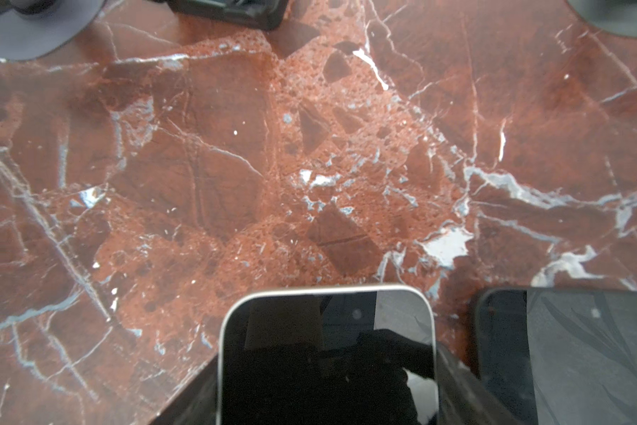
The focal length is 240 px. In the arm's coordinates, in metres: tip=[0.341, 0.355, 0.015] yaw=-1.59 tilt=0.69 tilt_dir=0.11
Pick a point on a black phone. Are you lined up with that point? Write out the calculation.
Black phone: pixel (327, 355)
Going straight down, the gripper lands at: (328, 351)
Offset right in the picture ≈ 0.002 m
Offset up in the picture ≈ 0.004 m
Picture right, in the arm's axes = (cos(yaw), sin(yaw)) = (cos(-1.59), sin(-1.59)) = (-0.019, -1.000)
Picture up, in the arm's axes = (-sin(yaw), cos(yaw)) = (1.000, -0.019)
Move = offset right · picture right + offset up · picture up = 0.002 · (-0.019, -1.000) + 0.004 · (1.000, -0.019) = (0.004, -0.002) m
Goal = tip + move = (0.341, 0.355) + (0.004, -0.002) = (0.345, 0.353) m
Distance to move = √(0.004² + (-0.002)²) = 0.004 m
Lined up (within 0.02 m)? 0.004 < 0.02, so yes
